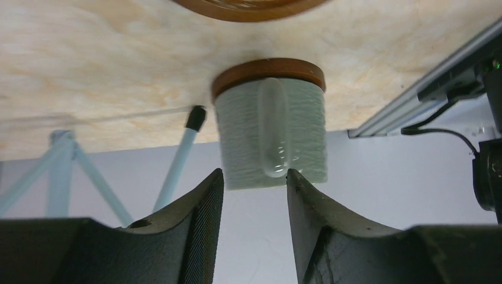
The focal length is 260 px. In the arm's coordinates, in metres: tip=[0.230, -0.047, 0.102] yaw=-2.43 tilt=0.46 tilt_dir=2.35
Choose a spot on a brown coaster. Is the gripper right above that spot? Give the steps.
Brown coaster: pixel (269, 69)
Going straight down, the gripper lands at: (250, 37)
Gap right in the picture ≈ 0.013 m
Gap up in the picture ≈ -0.026 m
Picture right, in the arm's axes = (cos(yaw), sin(yaw)) = (cos(-2.43), sin(-2.43)) = (-0.757, -0.653)
Picture up, in the arm's axes = (-sin(yaw), cos(yaw)) = (0.653, -0.757)
Move = gap right * picture right + gap up * picture up = 0.013 * (-0.757, -0.653) + (-0.026) * (0.653, -0.757) = (-0.027, 0.011) m
Goal = tip + move = (0.230, -0.047) + (-0.027, 0.011) = (0.203, -0.036) m
Length of the move = sqrt((-0.027)^2 + 0.011^2) = 0.029 m
Lined up (within 0.02 m)? 0.029 >= 0.02, so no
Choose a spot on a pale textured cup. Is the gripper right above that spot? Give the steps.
Pale textured cup: pixel (270, 133)
Going straight down, the gripper lands at: (250, 37)
Gap right in the picture ≈ 0.012 m
Gap up in the picture ≈ -0.026 m
Picture right, in the arm's axes = (cos(yaw), sin(yaw)) = (cos(-2.43), sin(-2.43)) = (-0.757, -0.653)
Picture up, in the arm's axes = (-sin(yaw), cos(yaw)) = (0.653, -0.757)
Move = gap right * picture right + gap up * picture up = 0.012 * (-0.757, -0.653) + (-0.026) * (0.653, -0.757) = (-0.026, 0.012) m
Goal = tip + move = (0.230, -0.047) + (-0.026, 0.012) = (0.204, -0.035) m
Length of the move = sqrt((-0.026)^2 + 0.012^2) = 0.029 m
Lined up (within 0.02 m)? 0.029 >= 0.02, so no
